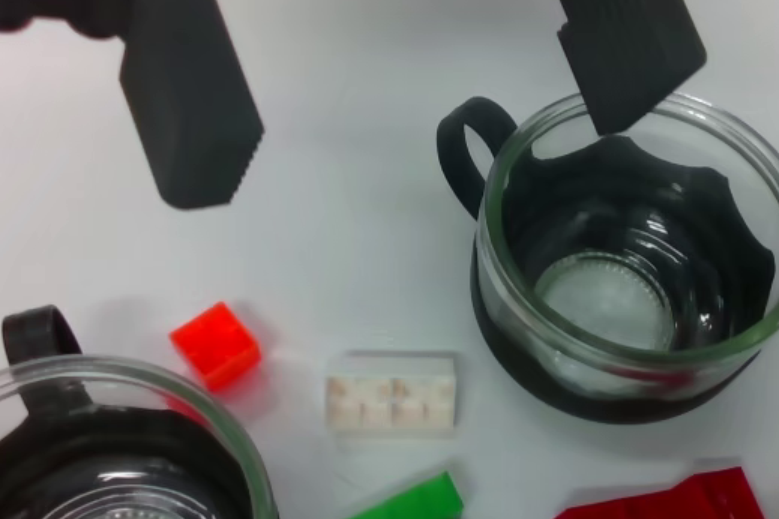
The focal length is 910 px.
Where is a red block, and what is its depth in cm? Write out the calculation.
Location: (215, 342)
Endpoints: (196, 318), (241, 376)
Size in the image = sqrt((241 - 196)**2 + (376 - 318)**2) = 73 px
Actual size ~ 1.8 cm
Depth = focal length * actual size / size in the image = 910 * 1.8 / 73 = 22.4 cm
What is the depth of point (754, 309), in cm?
22.2
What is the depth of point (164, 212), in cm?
25.0
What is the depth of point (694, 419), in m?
0.23
